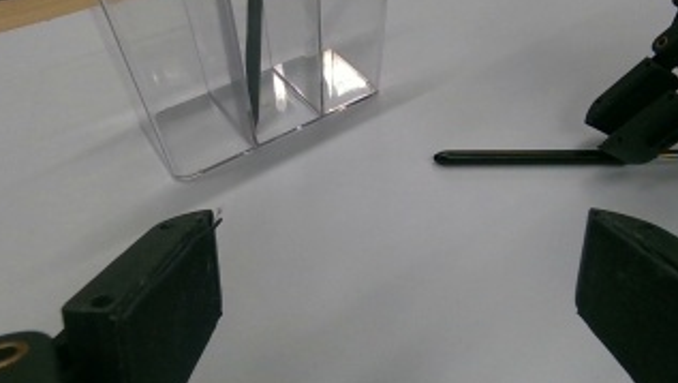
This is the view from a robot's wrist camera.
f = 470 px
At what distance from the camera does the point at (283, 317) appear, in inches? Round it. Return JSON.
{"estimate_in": 7}
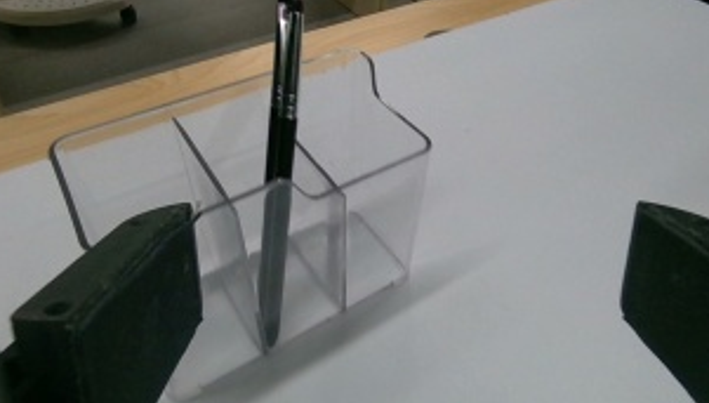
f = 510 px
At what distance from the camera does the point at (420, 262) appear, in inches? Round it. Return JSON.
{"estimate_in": 11}
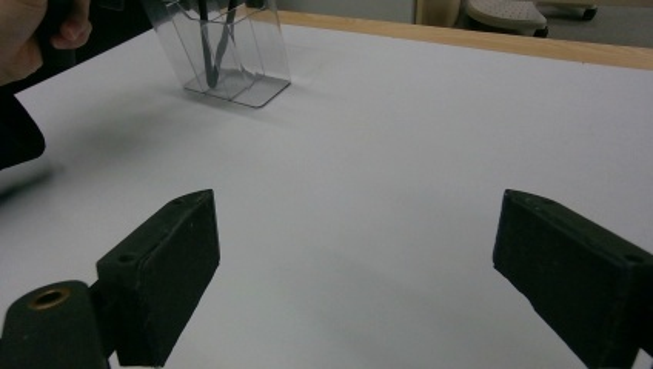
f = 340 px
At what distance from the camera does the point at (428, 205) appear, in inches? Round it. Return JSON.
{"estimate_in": 9}
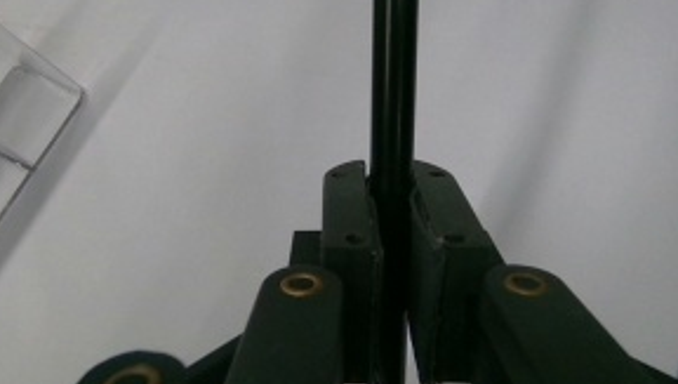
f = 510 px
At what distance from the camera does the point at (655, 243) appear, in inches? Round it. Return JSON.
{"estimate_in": 6}
